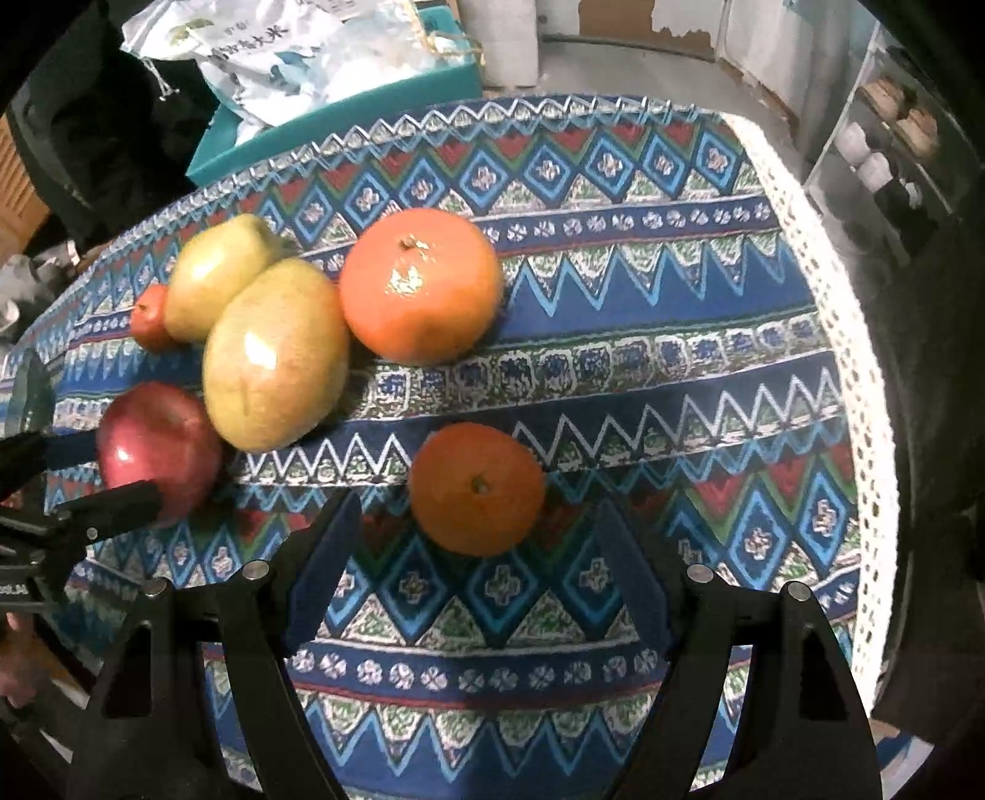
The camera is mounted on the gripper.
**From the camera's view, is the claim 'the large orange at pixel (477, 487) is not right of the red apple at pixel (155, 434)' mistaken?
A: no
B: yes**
B

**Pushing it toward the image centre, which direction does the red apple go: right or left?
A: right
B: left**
A

